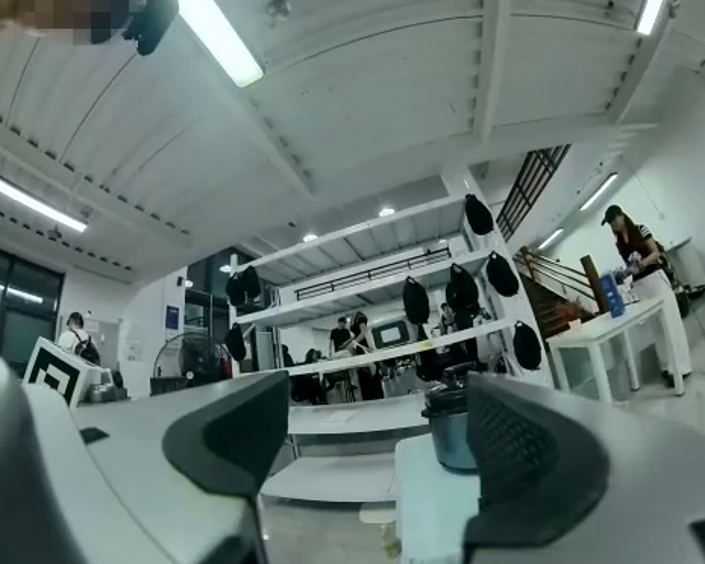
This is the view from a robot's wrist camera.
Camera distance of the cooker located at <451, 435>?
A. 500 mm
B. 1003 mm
A.
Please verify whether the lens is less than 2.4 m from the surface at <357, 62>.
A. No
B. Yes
B.
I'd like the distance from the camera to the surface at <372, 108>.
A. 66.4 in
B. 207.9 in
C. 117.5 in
A.
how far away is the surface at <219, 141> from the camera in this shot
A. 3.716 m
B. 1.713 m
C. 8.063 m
B.
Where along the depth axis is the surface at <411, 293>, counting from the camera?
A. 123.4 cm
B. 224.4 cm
A.
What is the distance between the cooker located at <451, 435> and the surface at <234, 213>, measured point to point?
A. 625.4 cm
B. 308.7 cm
B.
